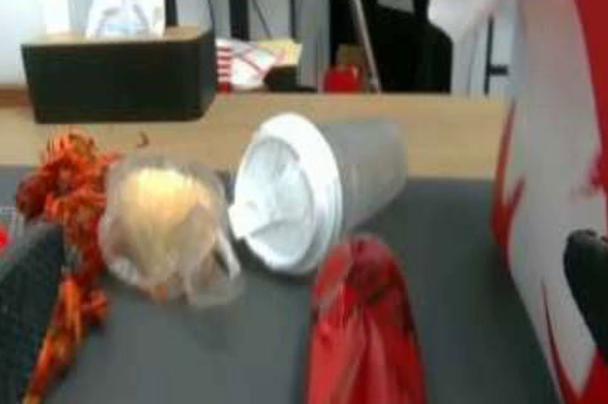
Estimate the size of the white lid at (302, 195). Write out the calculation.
Real size ≈ 8.3 cm
Edges: (236, 181), (341, 204)
Apparent size = sqrt((341 - 236)^2 + (204 - 181)^2) = 107 px
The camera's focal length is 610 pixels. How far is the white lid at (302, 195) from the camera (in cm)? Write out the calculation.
Depth = focal length * real size / apparent size = 610 * 8.3 / 107 = 47.3 cm
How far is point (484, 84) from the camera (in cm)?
266.0
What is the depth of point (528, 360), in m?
0.37
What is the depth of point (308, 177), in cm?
42.5
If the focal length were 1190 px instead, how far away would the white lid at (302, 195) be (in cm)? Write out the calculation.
Depth = focal length * real size / apparent size = 1190 * 8.3 / 107 = 92.3 cm
